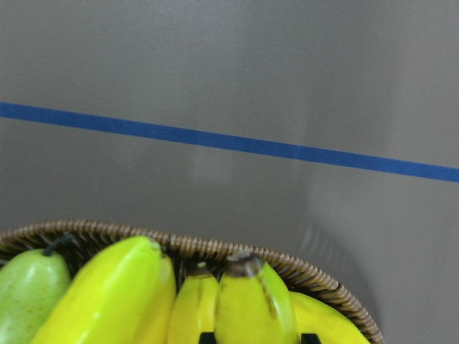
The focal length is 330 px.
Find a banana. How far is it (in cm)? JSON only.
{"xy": [254, 309], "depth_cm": 13.7}
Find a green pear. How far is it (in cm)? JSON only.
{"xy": [36, 277], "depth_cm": 18.2}
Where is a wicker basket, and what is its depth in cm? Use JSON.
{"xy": [302, 276], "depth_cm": 20.3}
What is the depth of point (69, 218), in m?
0.234
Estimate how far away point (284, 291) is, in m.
0.149
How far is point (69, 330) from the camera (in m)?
0.142
